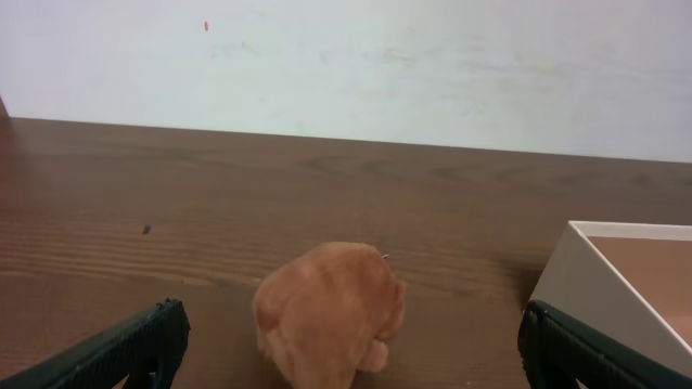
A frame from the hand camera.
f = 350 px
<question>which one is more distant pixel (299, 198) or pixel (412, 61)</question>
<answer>pixel (412, 61)</answer>
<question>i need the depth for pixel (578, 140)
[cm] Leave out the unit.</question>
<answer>60</answer>
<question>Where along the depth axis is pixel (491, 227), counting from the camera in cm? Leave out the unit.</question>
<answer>42</answer>
